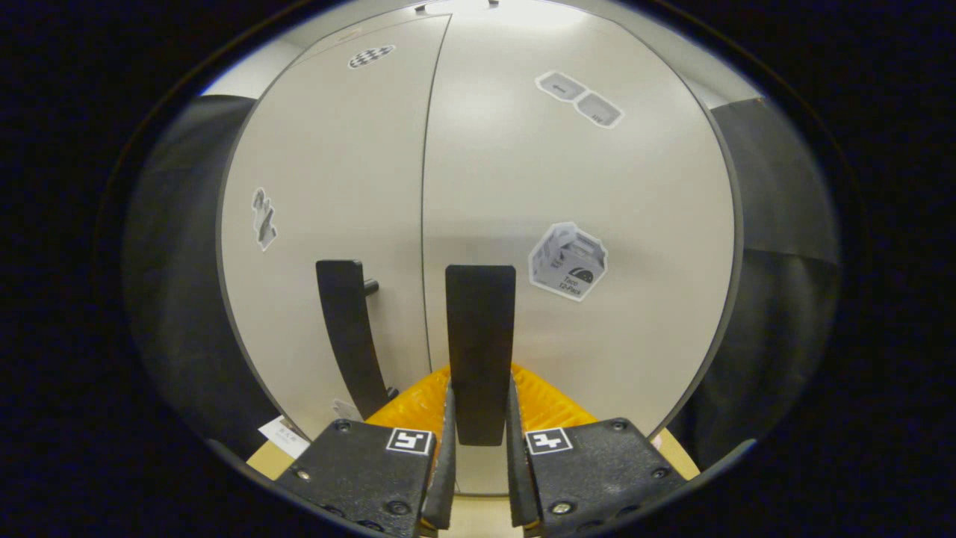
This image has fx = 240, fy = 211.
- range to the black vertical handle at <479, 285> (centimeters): 10.2
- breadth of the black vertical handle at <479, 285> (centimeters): 3.0
